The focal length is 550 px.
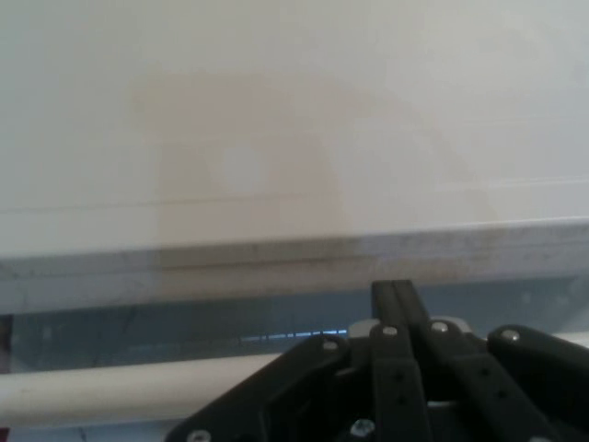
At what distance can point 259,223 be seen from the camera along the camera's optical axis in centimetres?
22.0

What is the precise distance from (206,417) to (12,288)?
0.514ft

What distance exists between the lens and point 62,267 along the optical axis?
0.718 ft

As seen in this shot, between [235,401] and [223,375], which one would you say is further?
[223,375]

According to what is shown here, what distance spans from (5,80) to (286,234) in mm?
150

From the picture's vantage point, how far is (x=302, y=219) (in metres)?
0.222

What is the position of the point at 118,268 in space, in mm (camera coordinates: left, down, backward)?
(70, 19, -223)

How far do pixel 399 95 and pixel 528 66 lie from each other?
6.6 cm

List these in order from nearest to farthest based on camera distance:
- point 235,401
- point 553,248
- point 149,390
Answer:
point 235,401 < point 149,390 < point 553,248

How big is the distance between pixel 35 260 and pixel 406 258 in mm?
147

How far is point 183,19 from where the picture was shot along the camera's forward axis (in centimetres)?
27.8

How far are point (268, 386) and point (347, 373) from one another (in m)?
0.022

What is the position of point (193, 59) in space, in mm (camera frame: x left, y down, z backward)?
(48, -76, -265)

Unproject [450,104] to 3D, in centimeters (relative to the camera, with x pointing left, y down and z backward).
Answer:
(-7.1, -5.3, -25.4)

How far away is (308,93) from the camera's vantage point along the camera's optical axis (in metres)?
0.256

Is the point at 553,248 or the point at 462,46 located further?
the point at 462,46

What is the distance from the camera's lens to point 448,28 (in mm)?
280

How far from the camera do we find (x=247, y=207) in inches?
8.82

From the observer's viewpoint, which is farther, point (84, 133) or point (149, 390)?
point (84, 133)

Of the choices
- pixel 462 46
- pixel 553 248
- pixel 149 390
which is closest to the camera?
pixel 149 390

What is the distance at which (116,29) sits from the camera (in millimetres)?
274

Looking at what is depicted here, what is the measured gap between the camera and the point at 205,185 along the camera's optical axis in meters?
0.229

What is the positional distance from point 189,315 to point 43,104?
293 millimetres
